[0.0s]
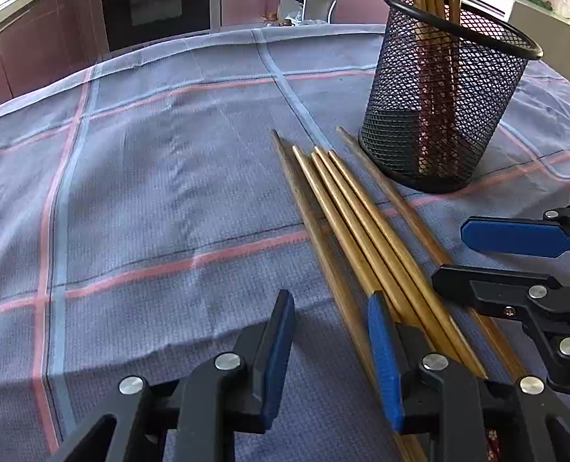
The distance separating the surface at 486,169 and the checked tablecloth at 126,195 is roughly 22 cm.
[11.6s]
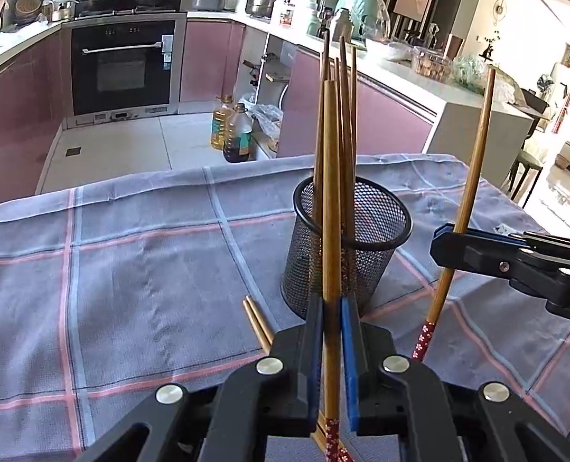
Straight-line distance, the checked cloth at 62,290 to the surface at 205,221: 16 cm.
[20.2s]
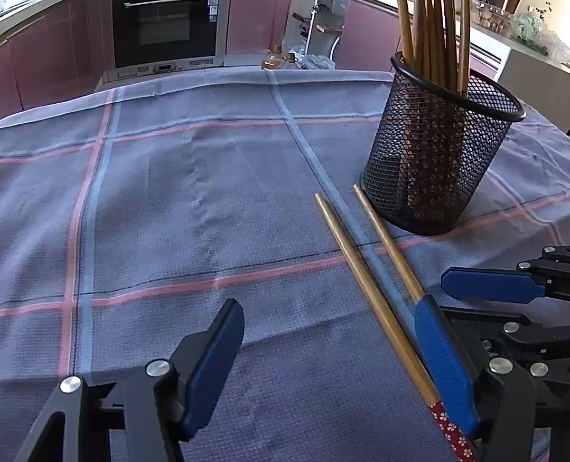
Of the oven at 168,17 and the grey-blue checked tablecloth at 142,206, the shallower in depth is the grey-blue checked tablecloth.
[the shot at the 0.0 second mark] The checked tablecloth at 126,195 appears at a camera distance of 16 cm.
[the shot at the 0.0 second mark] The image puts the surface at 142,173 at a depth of 17 cm.
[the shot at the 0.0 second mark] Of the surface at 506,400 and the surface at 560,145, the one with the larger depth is the surface at 560,145.
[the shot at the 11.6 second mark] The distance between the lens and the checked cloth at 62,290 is 23 cm.
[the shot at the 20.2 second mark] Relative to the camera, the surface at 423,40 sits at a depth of 17 cm.
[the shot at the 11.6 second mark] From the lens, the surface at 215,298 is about 26 cm away.
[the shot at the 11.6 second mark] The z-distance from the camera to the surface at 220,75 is 219 cm.
